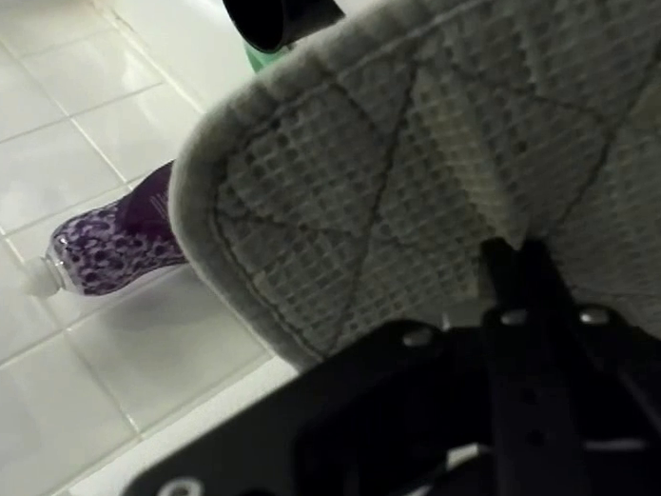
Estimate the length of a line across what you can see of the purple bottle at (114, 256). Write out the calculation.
Real span: about 6.2 cm
Opposite edges: (89, 211), (130, 283)
Span in the image = sqrt((130 - 89)^2 + (283 - 211)^2) = 83 px
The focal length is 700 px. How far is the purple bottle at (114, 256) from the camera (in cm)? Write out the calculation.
Depth = focal length * real span / span in the image = 700 * 6.2 / 83 = 52.3 cm
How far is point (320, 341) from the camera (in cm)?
16.7
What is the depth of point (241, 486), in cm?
8.7
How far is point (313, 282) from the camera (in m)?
0.154
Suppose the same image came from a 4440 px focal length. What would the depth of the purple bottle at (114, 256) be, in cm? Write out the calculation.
Depth = focal length * real span / span in the image = 4440 * 6.2 / 83 = 331.7 cm
